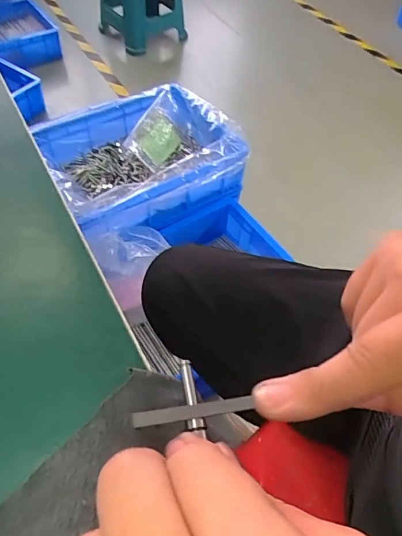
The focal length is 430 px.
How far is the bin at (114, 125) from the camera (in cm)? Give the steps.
Edges: (60, 189), (240, 131)
Actual size across the line of sight ≈ 41.5 cm
Size in the image = √((240 − 60)² + (189 − 131)²) = 189 px
Distance = focal length × actual size / size in the image = 430 × 41.5 / 189 = 94.4 cm
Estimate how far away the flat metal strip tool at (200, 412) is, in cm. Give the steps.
Edges: (131, 421), (254, 402)
Actual size across the line of sight ≈ 4.5 cm
Size in the image = √((254 − 131)² + (421 − 402)²) = 124 px
Distance = focal length × actual size / size in the image = 430 × 4.5 / 124 = 15.6 cm
